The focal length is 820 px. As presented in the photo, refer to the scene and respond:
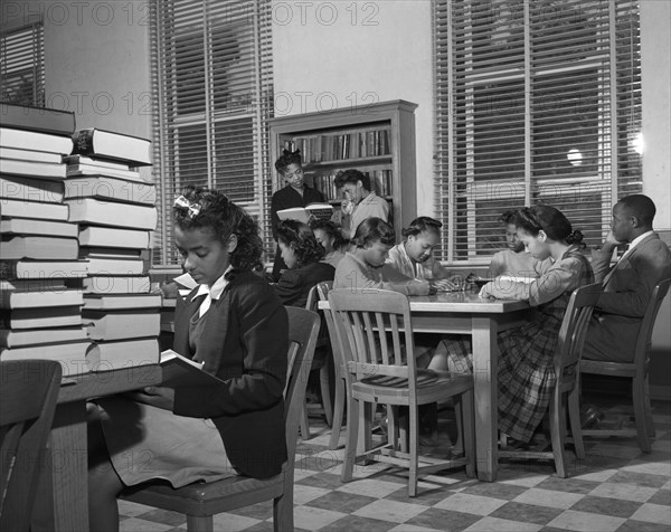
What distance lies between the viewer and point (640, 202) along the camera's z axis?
4.70m

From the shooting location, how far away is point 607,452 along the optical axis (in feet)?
13.2

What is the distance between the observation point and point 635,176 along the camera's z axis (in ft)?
19.0

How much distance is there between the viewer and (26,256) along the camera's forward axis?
4.32 feet

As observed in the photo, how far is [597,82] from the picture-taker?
5918 millimetres

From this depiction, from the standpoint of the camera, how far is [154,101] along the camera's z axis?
8461 mm

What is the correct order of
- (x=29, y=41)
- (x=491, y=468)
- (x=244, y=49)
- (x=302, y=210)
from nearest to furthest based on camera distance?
(x=491, y=468), (x=302, y=210), (x=244, y=49), (x=29, y=41)

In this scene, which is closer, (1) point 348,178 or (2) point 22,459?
(2) point 22,459

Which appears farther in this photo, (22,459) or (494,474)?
(494,474)

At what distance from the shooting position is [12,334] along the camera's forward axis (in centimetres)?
128

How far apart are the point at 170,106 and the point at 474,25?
341 cm

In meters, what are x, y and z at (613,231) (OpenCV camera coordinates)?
(1.65, -0.20, 4.85)

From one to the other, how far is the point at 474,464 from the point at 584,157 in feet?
10.4

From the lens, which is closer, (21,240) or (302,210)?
(21,240)

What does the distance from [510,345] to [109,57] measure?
6.44 metres

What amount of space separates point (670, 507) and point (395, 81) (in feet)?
14.6

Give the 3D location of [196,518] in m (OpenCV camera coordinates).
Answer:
(-0.30, 0.54, 1.75)

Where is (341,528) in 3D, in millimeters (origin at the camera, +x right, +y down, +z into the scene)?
(22, 946, 2951)

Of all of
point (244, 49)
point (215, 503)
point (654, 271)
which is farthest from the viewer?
point (244, 49)

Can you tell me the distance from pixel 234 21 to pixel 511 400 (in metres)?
5.32

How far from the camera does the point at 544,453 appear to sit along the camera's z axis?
11.9ft

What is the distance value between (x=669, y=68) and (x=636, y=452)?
9.52 feet

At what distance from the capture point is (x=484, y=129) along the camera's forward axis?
6465 mm
